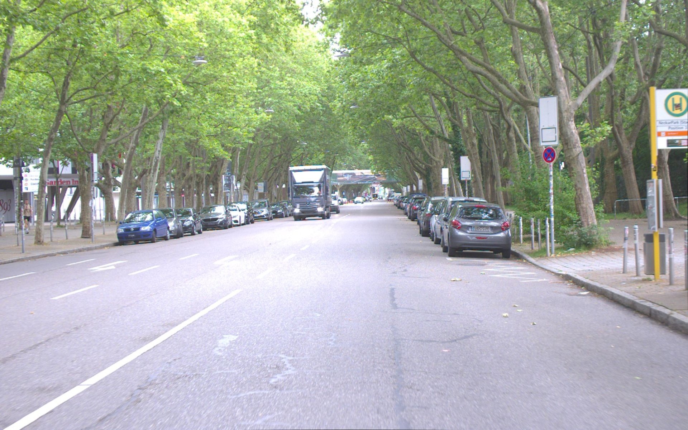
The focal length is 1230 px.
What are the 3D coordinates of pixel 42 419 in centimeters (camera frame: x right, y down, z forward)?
(-214, 149, 880)

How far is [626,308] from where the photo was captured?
59.4 ft

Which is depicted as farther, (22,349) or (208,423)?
(22,349)

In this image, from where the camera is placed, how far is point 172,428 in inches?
331

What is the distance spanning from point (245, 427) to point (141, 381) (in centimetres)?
252

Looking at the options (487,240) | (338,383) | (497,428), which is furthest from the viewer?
(487,240)

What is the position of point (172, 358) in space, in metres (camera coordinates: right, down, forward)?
(-1.67, 1.45, 12.12)

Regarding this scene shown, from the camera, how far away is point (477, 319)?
16.0m

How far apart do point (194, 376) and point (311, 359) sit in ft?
4.48

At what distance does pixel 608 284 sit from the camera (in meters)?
20.9

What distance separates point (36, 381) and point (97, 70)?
1557 inches

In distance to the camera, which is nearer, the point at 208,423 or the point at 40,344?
the point at 208,423

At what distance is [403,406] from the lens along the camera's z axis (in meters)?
9.16

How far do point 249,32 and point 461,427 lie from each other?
5091cm

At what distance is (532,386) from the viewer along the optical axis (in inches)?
406

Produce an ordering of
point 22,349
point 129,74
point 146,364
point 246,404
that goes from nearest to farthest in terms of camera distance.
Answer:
1. point 246,404
2. point 146,364
3. point 22,349
4. point 129,74

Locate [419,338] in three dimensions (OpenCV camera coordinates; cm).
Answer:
(87, 141, 1363)

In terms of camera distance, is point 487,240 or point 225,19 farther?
point 225,19

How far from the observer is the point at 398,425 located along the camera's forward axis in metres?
8.37

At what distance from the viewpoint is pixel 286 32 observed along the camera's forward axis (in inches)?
2815

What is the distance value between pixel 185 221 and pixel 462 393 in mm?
47466

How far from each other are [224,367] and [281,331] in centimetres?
310

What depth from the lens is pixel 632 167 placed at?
60314mm
